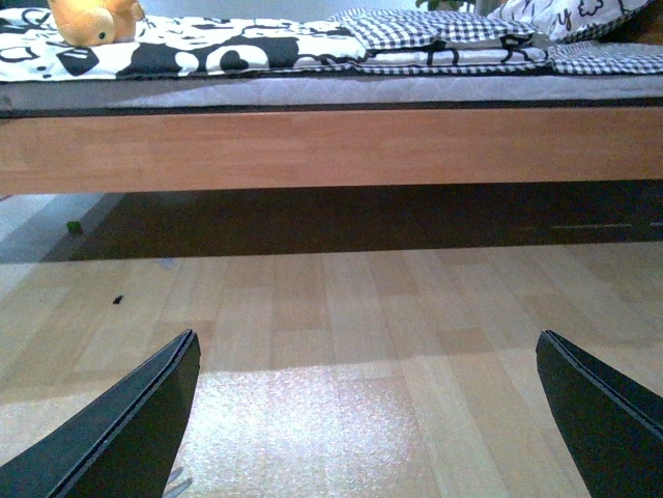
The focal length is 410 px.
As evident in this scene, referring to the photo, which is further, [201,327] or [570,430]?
[201,327]

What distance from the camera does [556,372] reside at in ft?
0.30

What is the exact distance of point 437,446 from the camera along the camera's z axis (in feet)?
2.13

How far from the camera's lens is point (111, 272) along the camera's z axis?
106.2cm

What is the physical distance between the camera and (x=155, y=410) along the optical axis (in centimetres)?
8.0

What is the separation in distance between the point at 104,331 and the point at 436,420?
2.305ft

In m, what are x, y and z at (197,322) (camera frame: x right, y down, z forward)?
(-0.300, 0.155, 0.921)

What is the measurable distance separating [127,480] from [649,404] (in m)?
0.10

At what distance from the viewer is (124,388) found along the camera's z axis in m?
0.08

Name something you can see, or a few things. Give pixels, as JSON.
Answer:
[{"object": "toy", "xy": [94, 19]}]

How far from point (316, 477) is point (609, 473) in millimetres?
609

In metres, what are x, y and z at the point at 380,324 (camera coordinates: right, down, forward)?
(0.110, 0.159, 0.921)

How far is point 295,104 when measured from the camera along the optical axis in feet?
2.79

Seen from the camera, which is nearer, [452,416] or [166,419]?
[166,419]

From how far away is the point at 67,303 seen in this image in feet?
3.15

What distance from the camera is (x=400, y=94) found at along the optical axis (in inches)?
33.55

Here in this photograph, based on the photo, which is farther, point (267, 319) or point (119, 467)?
point (267, 319)

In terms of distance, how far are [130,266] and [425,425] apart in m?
0.83
